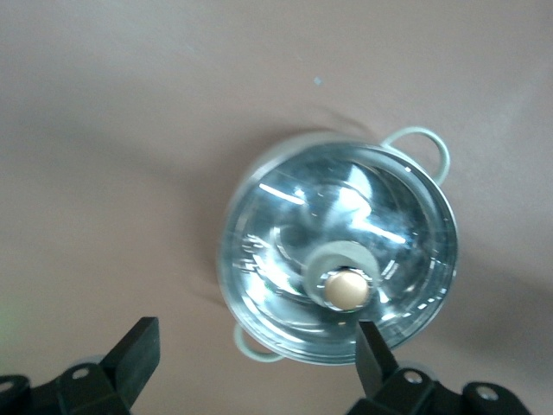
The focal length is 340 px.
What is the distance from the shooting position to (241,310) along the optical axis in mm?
353

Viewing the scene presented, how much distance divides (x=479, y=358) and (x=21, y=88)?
0.746 m

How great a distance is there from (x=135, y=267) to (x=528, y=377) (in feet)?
2.053

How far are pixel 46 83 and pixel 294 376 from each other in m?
0.535

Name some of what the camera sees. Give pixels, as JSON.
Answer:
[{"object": "lid", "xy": [285, 233]}]

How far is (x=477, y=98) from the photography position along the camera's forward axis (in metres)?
0.418

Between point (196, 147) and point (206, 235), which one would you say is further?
point (206, 235)

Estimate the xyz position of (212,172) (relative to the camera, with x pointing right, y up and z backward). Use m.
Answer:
(-0.089, 0.051, -0.445)

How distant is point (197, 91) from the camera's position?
0.419 metres

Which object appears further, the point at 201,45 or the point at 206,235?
the point at 206,235

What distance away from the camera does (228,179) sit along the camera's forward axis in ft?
1.466

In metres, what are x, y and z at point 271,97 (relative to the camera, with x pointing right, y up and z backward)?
(-0.009, 0.143, -0.420)

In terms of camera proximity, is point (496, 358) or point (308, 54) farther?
point (496, 358)

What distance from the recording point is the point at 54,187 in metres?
0.452

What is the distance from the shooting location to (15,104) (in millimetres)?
423

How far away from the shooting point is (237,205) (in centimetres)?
31.8

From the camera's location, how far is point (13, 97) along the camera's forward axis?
0.421 meters

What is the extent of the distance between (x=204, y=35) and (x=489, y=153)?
1.288 ft
